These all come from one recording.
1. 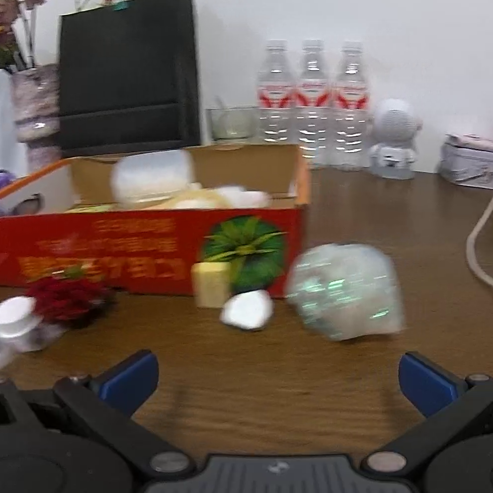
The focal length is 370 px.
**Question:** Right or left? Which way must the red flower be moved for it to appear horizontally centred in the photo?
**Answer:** right

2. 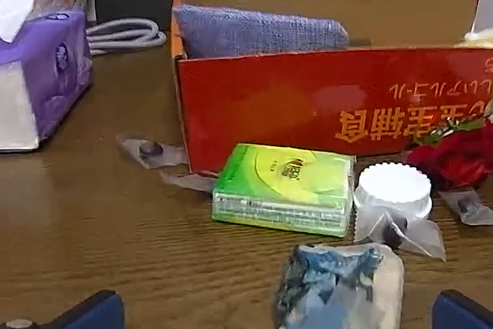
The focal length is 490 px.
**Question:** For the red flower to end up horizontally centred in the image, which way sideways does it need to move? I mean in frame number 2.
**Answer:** left

